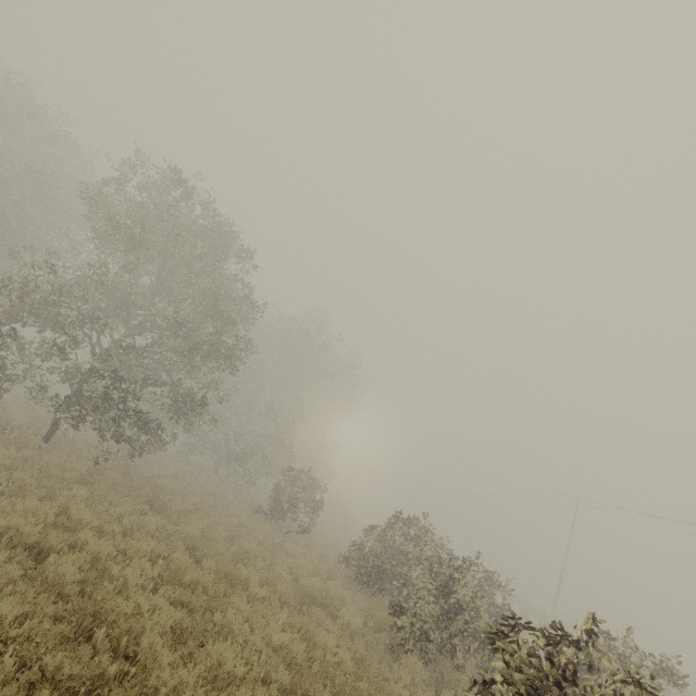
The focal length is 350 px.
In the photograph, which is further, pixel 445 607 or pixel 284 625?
pixel 445 607

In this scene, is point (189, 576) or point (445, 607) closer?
point (189, 576)

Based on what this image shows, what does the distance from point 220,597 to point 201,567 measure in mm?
2867

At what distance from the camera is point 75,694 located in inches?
158

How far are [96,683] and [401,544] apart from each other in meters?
10.4

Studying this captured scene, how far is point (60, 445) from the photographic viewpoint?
14164 millimetres

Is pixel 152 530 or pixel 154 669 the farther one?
pixel 152 530

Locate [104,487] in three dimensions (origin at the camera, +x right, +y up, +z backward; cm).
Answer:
(-766, -440, -1096)

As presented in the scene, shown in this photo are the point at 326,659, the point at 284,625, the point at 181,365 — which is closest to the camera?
the point at 326,659

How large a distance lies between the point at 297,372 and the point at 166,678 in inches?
1082

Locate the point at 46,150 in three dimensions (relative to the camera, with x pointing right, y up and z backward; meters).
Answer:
(-16.61, 10.87, -19.16)

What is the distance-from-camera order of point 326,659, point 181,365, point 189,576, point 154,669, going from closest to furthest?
point 154,669 → point 326,659 → point 189,576 → point 181,365

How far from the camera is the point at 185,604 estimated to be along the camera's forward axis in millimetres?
6508

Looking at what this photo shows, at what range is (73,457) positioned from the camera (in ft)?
46.7

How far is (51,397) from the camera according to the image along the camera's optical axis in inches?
472

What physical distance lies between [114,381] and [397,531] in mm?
11363

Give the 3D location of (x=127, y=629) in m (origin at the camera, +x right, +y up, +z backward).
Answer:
(-3.31, -4.23, -5.24)

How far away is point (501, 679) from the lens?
432 centimetres

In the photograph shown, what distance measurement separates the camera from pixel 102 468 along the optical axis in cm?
1455

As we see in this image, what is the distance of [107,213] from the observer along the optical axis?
41.2ft

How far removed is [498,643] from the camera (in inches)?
175

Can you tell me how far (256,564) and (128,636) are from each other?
6.37 metres

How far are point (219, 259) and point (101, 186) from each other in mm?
4983
